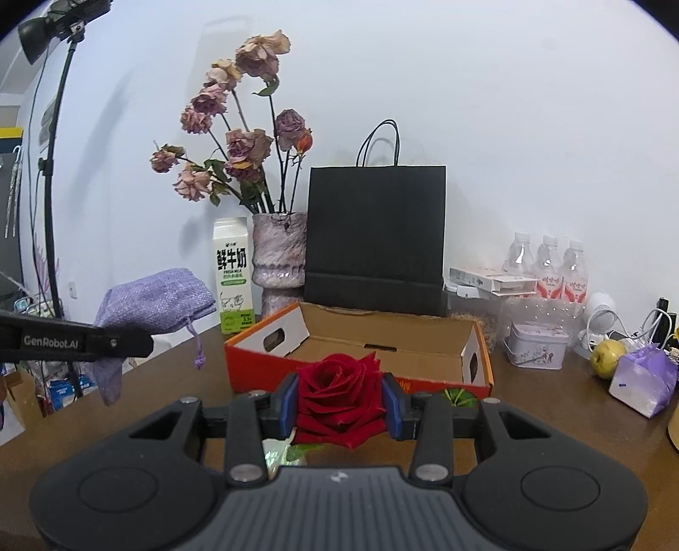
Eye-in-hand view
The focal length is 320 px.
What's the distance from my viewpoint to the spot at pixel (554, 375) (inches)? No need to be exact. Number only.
17
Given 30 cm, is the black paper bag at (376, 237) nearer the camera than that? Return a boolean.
False
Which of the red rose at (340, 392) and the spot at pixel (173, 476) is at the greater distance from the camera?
red rose at (340, 392)
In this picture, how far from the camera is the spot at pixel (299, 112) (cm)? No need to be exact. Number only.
62
